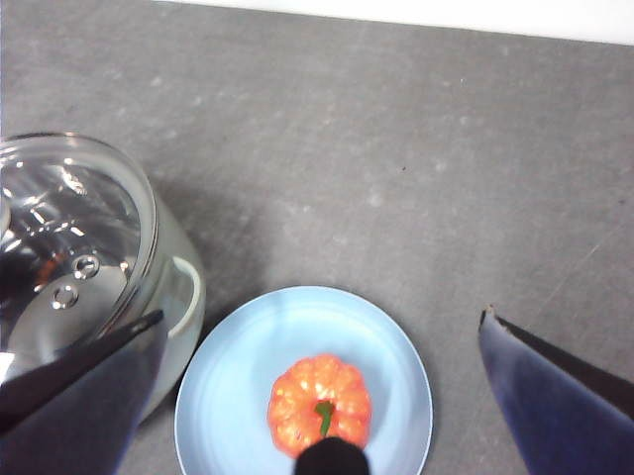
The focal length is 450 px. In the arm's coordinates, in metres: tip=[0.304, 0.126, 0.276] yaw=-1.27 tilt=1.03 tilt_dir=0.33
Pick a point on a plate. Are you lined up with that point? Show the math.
Plate: pixel (223, 397)
Going straight down, the gripper lands: below the picture
Gap right in the picture ≈ -0.092 m
Gap up in the picture ≈ 0.060 m
Picture right, in the arm's axes = (cos(yaw), sin(yaw)) = (cos(-1.27), sin(-1.27)) = (0.296, -0.955)
Picture up, in the arm's axes = (-sin(yaw), cos(yaw)) = (0.955, 0.296)
Move = gap right * picture right + gap up * picture up = -0.092 * (0.296, -0.955) + 0.060 * (0.955, 0.296) = (0.030, 0.106) m
New position = tip + move = (0.304, 0.126) + (0.030, 0.106) = (0.334, 0.232) m
Length of the move = sqrt(0.030^2 + 0.106^2) = 0.110 m
Lined up (within 0.02 m)? 0.110 >= 0.02, so no
